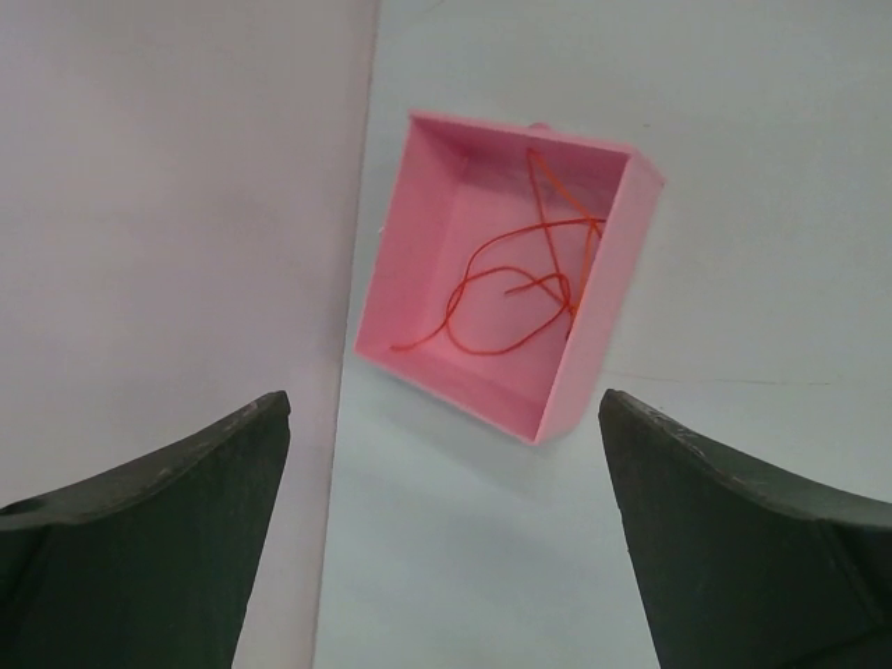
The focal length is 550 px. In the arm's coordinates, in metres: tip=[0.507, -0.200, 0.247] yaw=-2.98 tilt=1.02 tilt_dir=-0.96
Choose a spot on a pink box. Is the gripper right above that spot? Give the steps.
Pink box: at (463, 191)
Going straight down, the gripper lands at: (662, 363)
Error right in the image ≈ -0.140 m
Error up in the image ≈ 0.126 m
Image right, in the arm's axes = (cos(yaw), sin(yaw)) = (cos(-2.98), sin(-2.98)) = (-0.987, -0.161)
Image up, in the arm's axes = (-sin(yaw), cos(yaw)) = (0.161, -0.987)
Move = error right × image right + error up × image up = -0.140 × (-0.987, -0.161) + 0.126 × (0.161, -0.987) = (0.158, -0.102) m
Goal = tip + move = (0.507, -0.200) + (0.158, -0.102) = (0.665, -0.302) m
Distance to move = √(0.158² + (-0.102)²) = 0.188 m
Lined up (within 0.02 m)? 0.188 ≥ 0.02, so no
